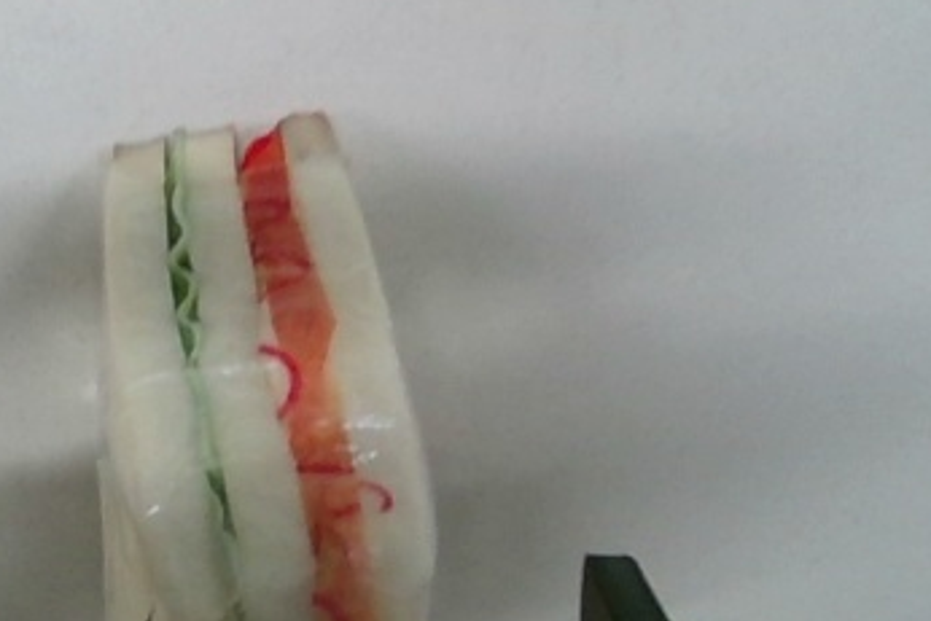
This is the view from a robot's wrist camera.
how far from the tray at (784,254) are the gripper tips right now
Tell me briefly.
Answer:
The gap is 0.160 metres.
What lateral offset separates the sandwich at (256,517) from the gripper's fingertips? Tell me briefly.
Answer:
My estimate is 0.004 metres to the left.
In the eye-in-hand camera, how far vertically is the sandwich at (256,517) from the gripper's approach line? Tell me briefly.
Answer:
0.009 metres up.
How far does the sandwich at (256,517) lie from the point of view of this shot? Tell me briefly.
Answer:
0.162 metres or so.
